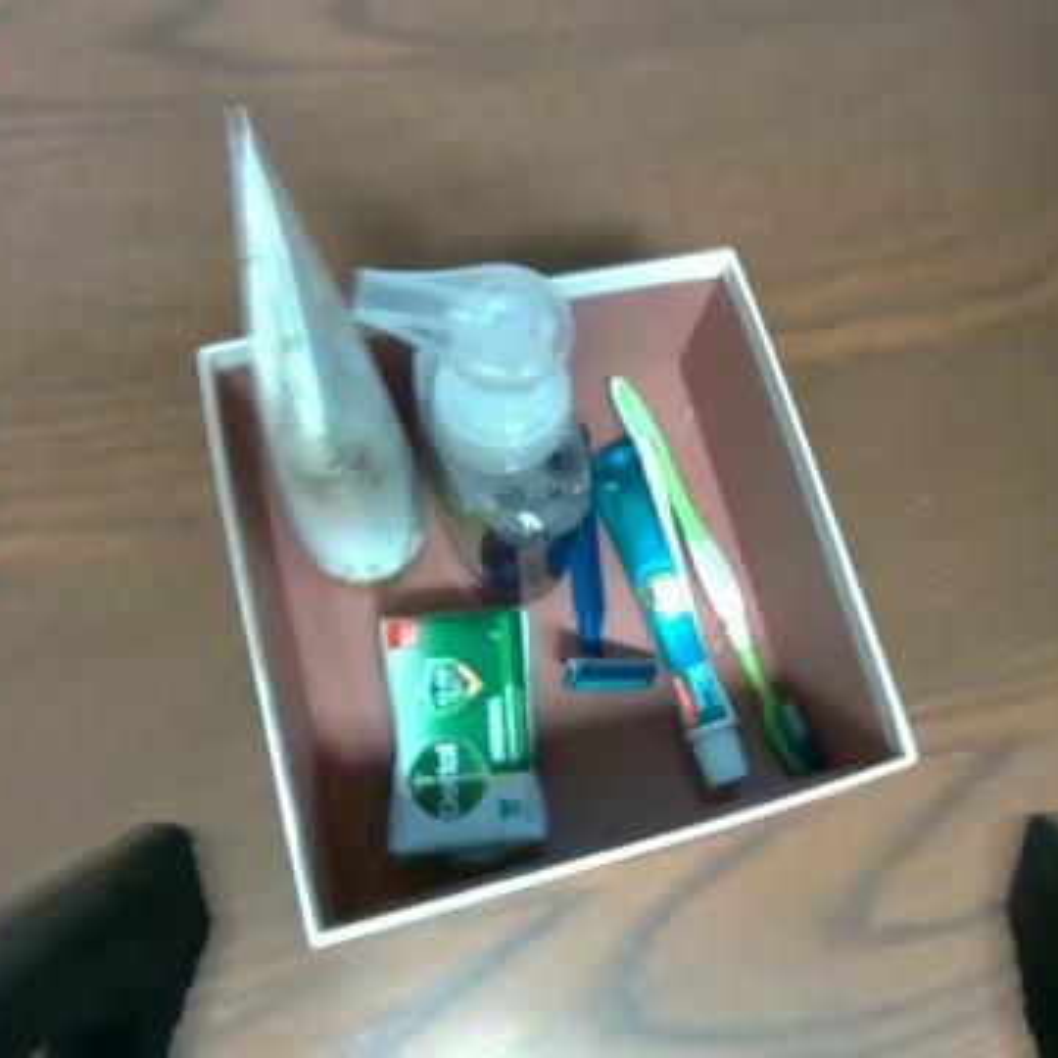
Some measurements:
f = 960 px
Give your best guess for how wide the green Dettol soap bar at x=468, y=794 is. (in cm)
4.8 centimeters
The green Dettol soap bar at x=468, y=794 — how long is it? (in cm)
8.6 centimeters
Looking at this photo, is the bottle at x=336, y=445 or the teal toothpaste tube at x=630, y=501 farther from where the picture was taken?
The teal toothpaste tube
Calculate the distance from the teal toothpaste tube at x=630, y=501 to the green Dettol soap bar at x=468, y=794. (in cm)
13.2 centimeters
